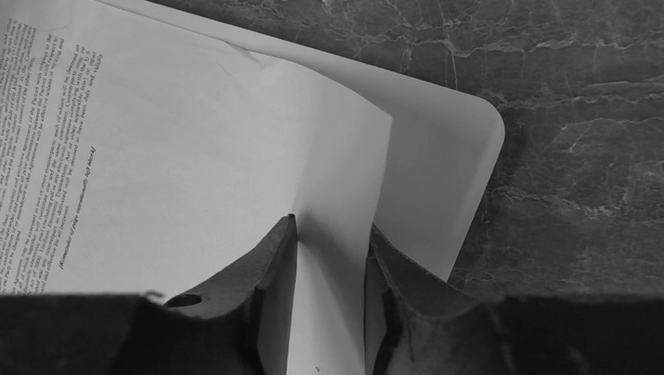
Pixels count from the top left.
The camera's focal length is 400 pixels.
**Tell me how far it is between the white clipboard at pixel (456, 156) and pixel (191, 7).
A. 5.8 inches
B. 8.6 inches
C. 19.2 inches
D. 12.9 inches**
A

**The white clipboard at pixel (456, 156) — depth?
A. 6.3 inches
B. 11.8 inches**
A

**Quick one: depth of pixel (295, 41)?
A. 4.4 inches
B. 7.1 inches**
B

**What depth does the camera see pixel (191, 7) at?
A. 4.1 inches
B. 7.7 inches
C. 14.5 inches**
B

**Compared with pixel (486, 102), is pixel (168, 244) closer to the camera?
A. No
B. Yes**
A

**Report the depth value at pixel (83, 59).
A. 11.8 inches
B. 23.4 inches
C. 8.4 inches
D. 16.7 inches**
C

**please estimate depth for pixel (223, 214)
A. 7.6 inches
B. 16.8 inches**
A

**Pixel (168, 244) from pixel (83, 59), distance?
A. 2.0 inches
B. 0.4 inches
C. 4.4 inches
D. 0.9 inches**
C

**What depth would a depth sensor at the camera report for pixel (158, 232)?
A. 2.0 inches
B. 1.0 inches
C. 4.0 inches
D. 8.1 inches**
D

